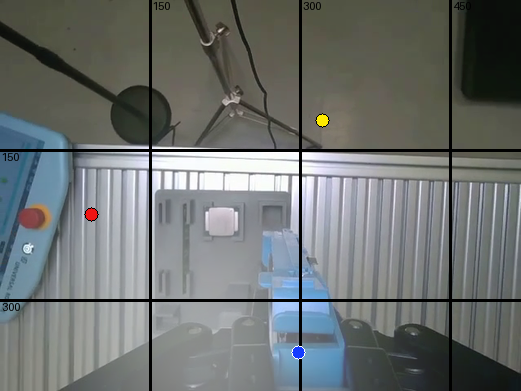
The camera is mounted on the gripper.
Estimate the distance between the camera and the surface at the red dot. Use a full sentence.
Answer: The estimated depth of the surface at the red dot from the camera is 49.6 cm.
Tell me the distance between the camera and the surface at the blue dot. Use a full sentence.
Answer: The camera is separated from the surface at the blue dot by 9.8 cm.
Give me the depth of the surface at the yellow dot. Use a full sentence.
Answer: Judging by eye, the surface at the yellow dot is 130.7 cm from the camera.
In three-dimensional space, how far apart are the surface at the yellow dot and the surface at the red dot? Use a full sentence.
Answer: Taking depth into account, the surface at the yellow dot and the surface at the red dot are 101.3 cm apart.
